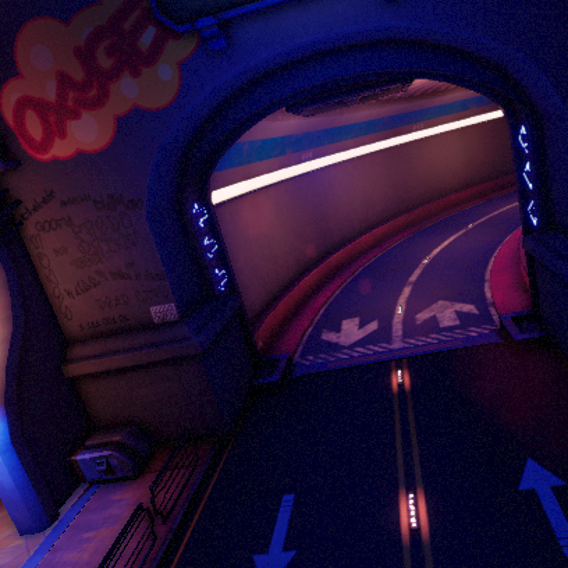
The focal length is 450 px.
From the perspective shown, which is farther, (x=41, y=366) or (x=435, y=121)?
(x=435, y=121)

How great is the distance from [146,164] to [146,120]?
135 centimetres

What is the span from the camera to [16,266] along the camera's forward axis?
15.8 metres

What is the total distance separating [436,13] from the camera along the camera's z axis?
37.5 ft

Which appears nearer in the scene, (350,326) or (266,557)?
(266,557)

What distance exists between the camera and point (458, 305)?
22.0 meters

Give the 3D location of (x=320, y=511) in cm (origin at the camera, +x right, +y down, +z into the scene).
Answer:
(108, 613, 1227)

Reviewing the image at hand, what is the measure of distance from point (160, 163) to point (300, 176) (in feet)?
56.9

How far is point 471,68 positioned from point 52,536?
771 inches

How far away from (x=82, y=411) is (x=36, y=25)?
42.0ft

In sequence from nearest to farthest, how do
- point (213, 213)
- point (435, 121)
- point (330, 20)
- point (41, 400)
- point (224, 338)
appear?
point (330, 20), point (41, 400), point (224, 338), point (213, 213), point (435, 121)

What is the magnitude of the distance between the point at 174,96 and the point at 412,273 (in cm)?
1974

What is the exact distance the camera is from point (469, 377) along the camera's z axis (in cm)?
1585

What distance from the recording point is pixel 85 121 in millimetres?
14490

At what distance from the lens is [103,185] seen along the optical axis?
593 inches

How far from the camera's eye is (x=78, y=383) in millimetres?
17301

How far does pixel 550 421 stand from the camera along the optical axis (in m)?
12.6

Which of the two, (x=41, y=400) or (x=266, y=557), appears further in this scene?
(x=41, y=400)

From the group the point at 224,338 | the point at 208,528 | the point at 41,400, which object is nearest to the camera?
the point at 208,528

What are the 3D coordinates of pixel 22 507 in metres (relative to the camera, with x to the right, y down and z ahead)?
(-7.68, 6.66, 14.67)

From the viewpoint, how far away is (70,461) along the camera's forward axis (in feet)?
53.1

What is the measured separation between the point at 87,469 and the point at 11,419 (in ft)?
10.3

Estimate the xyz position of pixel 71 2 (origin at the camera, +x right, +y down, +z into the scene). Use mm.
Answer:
(-6054, -8207, 13396)
